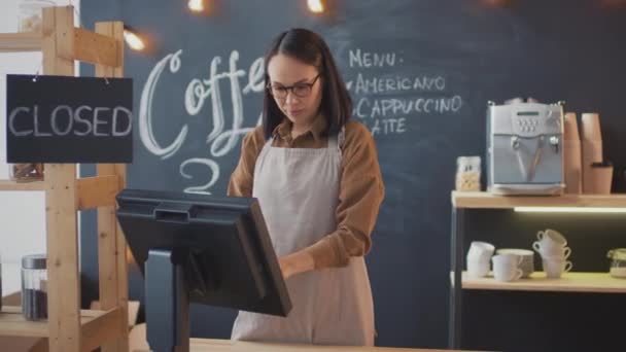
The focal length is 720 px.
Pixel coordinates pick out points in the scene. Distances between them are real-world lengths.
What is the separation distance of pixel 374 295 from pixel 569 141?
1.19 m

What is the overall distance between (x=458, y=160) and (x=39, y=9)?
2.01 metres

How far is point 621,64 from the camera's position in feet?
11.0

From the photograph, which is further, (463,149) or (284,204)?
(463,149)

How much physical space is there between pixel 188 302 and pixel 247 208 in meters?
0.21

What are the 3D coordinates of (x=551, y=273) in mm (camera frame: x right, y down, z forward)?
(1054, 430, 3180)

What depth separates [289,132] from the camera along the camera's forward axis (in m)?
2.00

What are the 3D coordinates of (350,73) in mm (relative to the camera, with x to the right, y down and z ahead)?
(184, -503, 3527)

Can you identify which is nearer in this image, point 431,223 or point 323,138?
point 323,138

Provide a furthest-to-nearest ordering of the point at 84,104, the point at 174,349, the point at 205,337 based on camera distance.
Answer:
the point at 205,337 > the point at 84,104 > the point at 174,349

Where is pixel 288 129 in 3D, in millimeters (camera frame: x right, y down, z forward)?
(-68, -131, 2008)

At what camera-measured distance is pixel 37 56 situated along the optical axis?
12.1ft

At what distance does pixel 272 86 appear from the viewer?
1.86m

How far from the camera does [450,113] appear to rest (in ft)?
11.3

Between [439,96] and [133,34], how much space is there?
1588mm

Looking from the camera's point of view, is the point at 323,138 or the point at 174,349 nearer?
the point at 174,349

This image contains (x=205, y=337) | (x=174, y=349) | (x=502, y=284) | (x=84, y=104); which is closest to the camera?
(x=174, y=349)

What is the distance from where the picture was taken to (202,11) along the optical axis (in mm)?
3676

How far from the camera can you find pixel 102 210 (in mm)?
1986

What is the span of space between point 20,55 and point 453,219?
235 centimetres

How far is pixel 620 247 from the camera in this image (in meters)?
3.37

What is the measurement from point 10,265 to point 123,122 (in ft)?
7.50

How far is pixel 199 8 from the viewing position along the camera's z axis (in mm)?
3668
